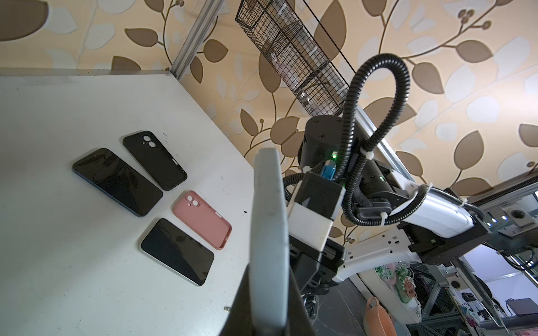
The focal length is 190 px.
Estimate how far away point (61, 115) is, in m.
0.371
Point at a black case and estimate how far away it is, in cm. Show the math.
Position in the image: (154, 160)
Opposite edges: (133, 134), (177, 185)
Span in pixels = √((177 - 133)² + (185 - 134)²) = 67 px
Actual span ≈ 15.4 cm
Distance = focal length · actual span / span in pixels = 190 · 15.4 / 67 = 43.7 cm
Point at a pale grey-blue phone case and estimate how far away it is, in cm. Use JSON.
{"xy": [268, 203], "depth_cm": 6.5}
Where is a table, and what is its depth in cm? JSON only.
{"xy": [58, 262], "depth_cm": 26.9}
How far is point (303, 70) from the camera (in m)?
0.576
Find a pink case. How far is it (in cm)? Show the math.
Position in the image: (203, 219)
Opposite edges: (179, 198), (226, 240)
Span in pixels = √((226 - 179)² + (240 - 198)²) = 63 px
Actual span ≈ 15.4 cm
Distance = focal length · actual span / span in pixels = 190 · 15.4 / 63 = 46.4 cm
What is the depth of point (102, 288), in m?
0.286
